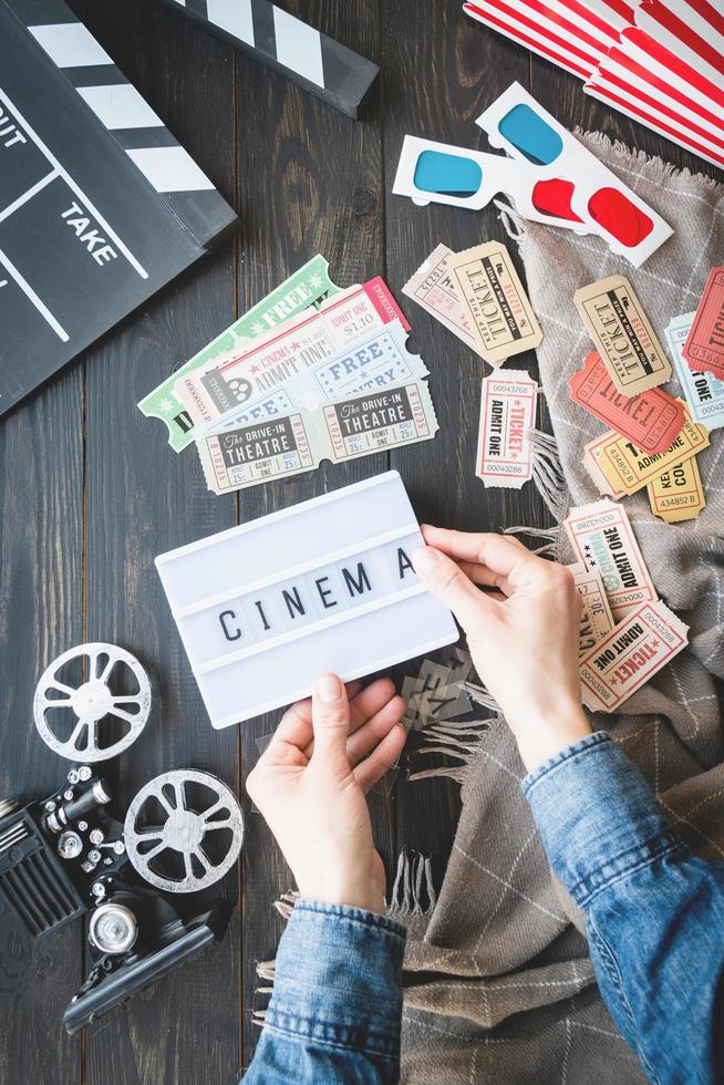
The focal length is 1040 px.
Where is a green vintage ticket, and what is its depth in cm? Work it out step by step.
Position in the image: (238, 336)
Endpoints: (147, 417), (327, 262)
Size in pixels = sqrt((327 - 147)**2 + (417 - 262)**2) = 238 px
True size ~ 12.7 cm
Distance from the camera = focal length * true size / size in pixels = 1040 * 12.7 / 238 = 55.5 cm
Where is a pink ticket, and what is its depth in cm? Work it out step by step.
Position in the image: (300, 358)
Endpoints: (185, 406), (404, 318)
Size in pixels = sqrt((404 - 185)**2 + (406 - 318)**2) = 236 px
True size ~ 12.6 cm
Distance from the camera = focal length * true size / size in pixels = 1040 * 12.6 / 236 = 55.5 cm
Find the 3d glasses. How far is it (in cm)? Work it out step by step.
Position in the image: (576, 174)
Endpoints: (494, 103), (653, 249)
Size in pixels = sqrt((653 - 494)**2 + (249 - 103)**2) = 216 px
True size ~ 11.5 cm
Distance from the camera = focal length * true size / size in pixels = 1040 * 11.5 / 216 = 55.4 cm
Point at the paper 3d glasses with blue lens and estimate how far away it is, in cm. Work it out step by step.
Position in the image: (534, 178)
Endpoints: (405, 136), (671, 229)
Size in pixels = sqrt((671 - 405)**2 + (229 - 136)**2) = 282 px
True size ~ 15.0 cm
Distance from the camera = focal length * true size / size in pixels = 1040 * 15.0 / 282 = 55.3 cm
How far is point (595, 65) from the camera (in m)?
0.549
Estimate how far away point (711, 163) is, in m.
0.559
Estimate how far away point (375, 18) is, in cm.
56.5
